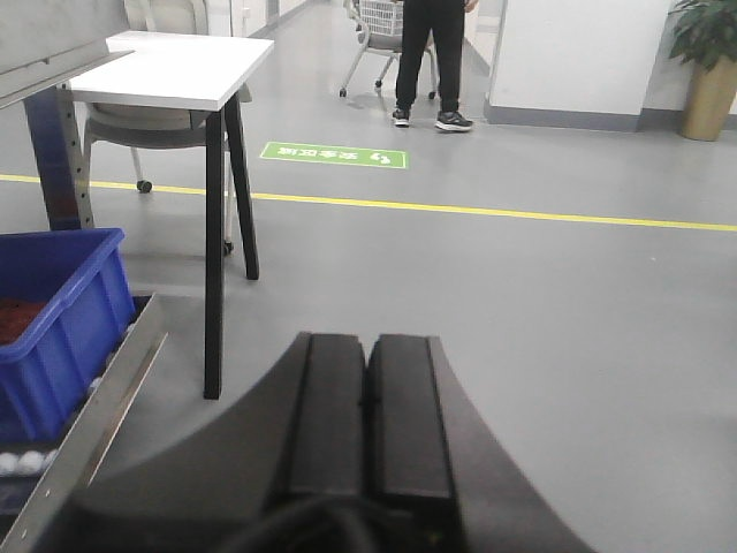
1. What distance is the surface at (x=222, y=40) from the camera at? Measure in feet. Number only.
5.3
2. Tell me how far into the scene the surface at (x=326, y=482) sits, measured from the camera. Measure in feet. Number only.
0.2
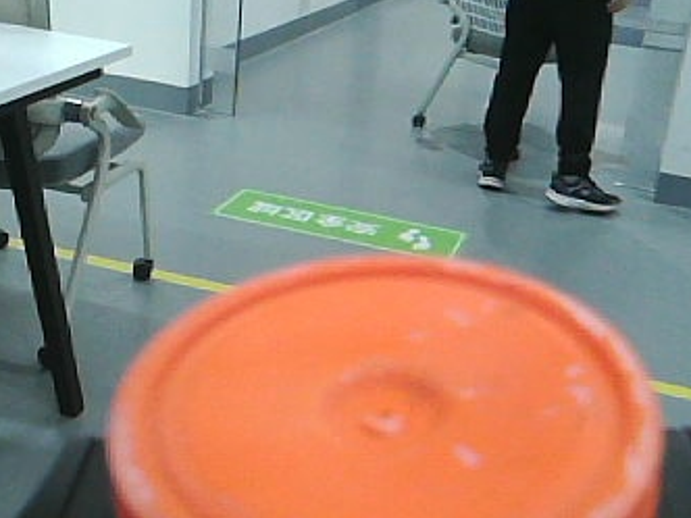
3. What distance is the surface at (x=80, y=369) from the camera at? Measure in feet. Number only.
7.3
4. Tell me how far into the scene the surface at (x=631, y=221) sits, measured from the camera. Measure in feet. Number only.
11.4
